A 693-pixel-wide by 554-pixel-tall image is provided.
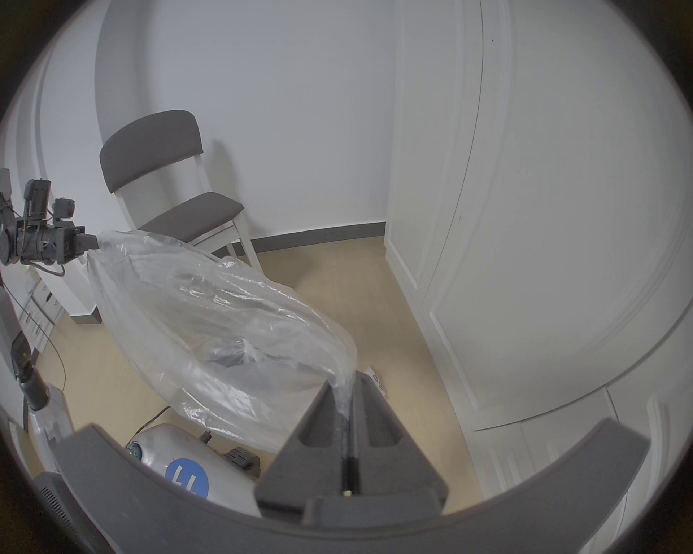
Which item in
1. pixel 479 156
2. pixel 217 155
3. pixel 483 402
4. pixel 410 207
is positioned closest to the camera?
pixel 479 156

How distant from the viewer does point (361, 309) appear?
724 millimetres

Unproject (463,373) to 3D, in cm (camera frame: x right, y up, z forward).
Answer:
(28.8, -23.7, 38.3)

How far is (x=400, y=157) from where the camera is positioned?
21.50 inches

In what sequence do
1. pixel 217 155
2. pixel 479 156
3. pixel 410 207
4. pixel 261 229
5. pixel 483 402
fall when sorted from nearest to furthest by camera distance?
pixel 479 156 < pixel 483 402 < pixel 410 207 < pixel 217 155 < pixel 261 229

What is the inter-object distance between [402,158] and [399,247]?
1.065 ft

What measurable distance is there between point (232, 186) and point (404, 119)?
771 mm

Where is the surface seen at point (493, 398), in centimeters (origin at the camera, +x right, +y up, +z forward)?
(30.0, -24.6, 27.7)

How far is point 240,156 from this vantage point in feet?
2.168

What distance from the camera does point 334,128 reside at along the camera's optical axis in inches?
26.00

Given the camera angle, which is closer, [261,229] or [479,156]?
[479,156]

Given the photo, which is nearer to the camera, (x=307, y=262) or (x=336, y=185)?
(x=336, y=185)

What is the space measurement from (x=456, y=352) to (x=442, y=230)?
12.17 inches

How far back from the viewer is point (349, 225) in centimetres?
101.3

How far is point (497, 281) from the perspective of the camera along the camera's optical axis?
274 mm

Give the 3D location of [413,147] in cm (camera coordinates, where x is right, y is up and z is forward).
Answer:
(19.2, 37.3, 45.1)

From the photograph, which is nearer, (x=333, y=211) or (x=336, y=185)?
(x=336, y=185)

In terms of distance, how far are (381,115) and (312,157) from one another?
0.355m

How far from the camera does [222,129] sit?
55.9 centimetres

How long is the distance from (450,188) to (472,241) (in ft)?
0.422

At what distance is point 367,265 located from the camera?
0.912 m

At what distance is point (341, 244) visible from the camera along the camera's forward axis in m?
1.050

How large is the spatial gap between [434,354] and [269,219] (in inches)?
37.21
